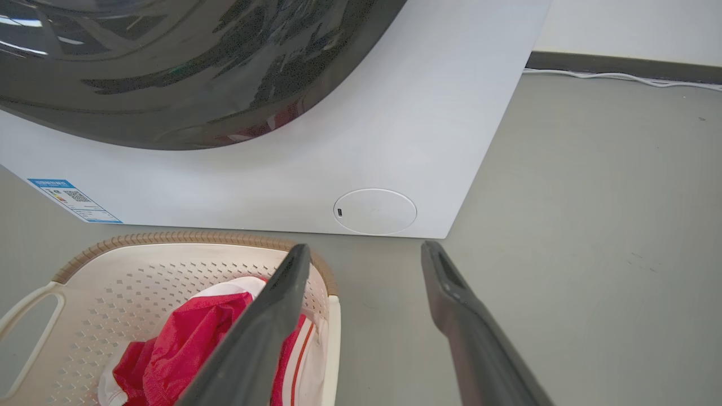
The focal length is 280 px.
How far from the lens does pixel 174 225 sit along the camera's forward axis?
16.11 inches

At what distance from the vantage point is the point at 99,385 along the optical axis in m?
0.288

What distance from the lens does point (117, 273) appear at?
301 millimetres
